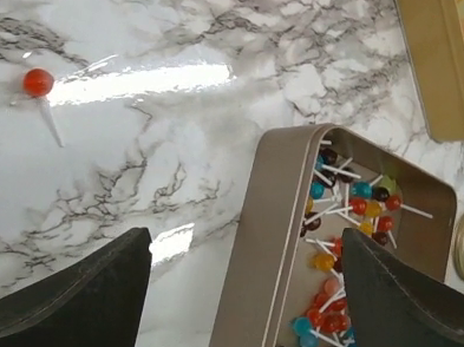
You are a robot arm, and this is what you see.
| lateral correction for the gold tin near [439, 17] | right |
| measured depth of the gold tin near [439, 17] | 41 cm |
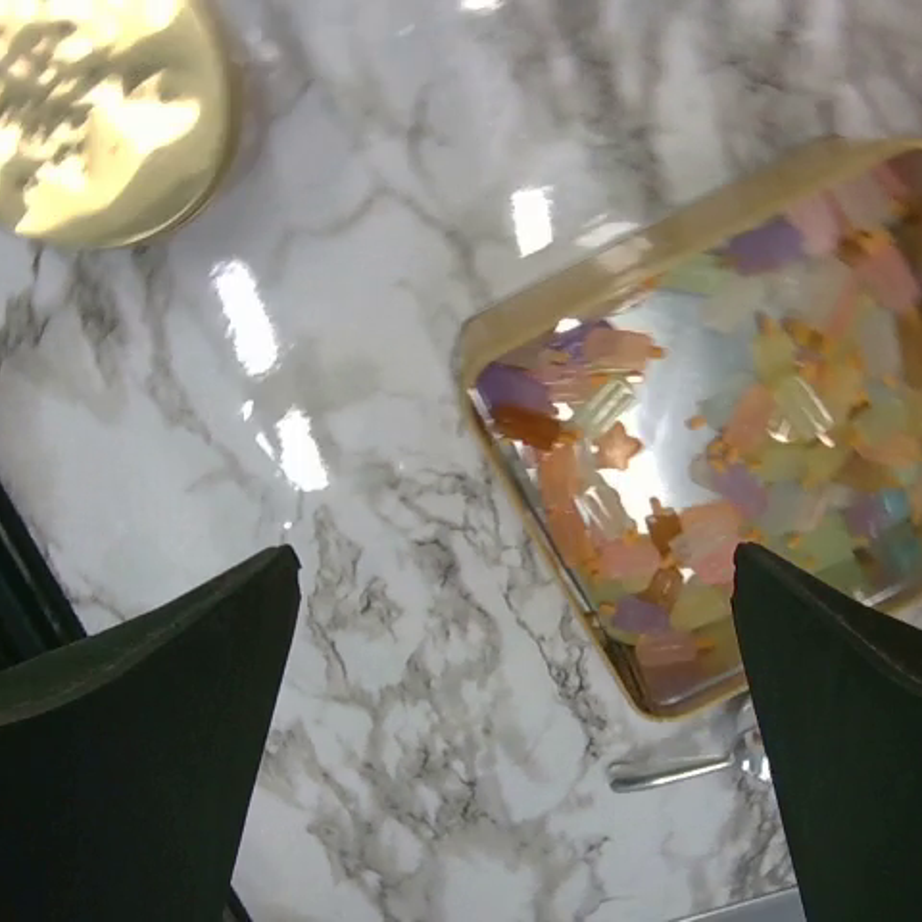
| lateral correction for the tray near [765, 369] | right |
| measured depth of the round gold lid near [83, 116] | 19 cm |
